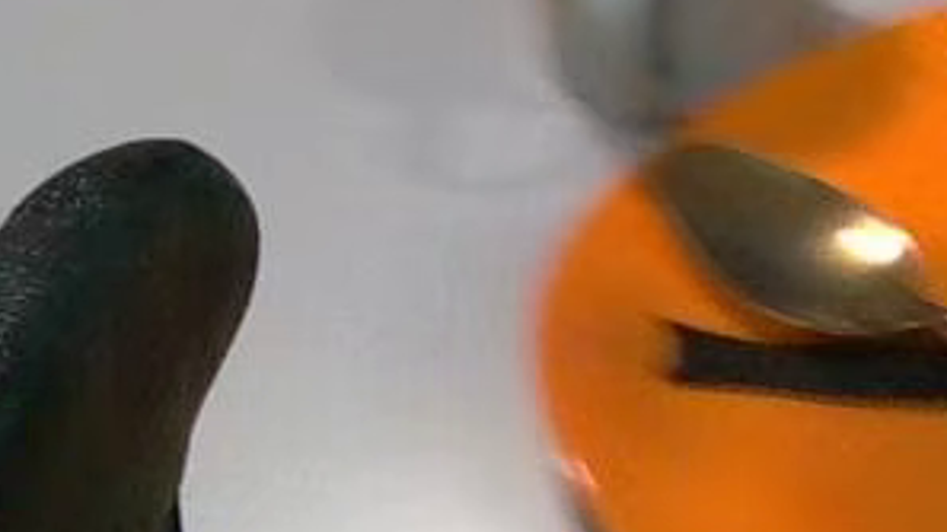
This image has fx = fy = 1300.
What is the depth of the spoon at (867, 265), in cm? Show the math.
Real size ≈ 2.6 cm
Edge pixels: (835, 332), (889, 223)
Size in the image = √((889 - 835)² + (332 - 223)²) = 122 px
Distance from the camera = focal length × real size / size in the image = 1300 × 2.6 / 122 = 27.7 cm
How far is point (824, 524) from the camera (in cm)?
23.6
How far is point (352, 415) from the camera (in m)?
0.273
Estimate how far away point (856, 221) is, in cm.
27.0
